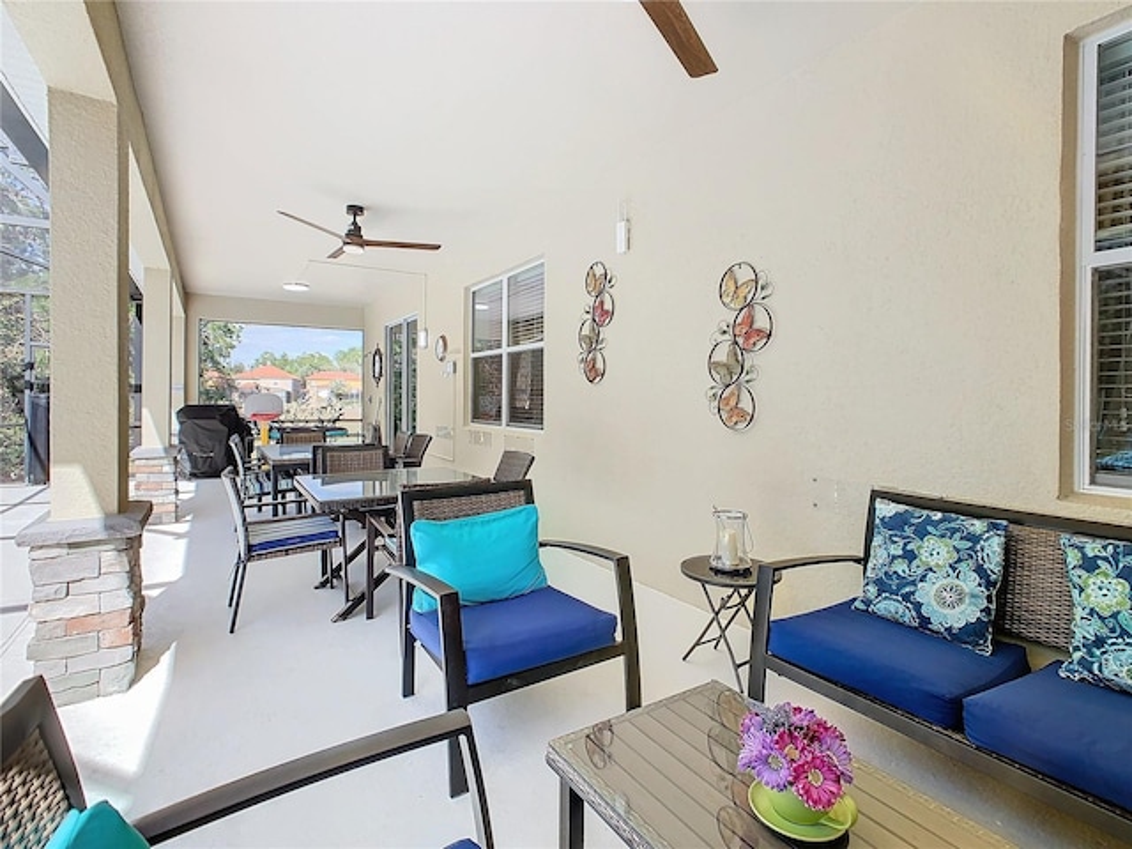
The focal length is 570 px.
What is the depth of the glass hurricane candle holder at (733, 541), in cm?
260.2
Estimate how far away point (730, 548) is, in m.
2.580
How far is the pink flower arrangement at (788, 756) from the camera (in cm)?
110.2
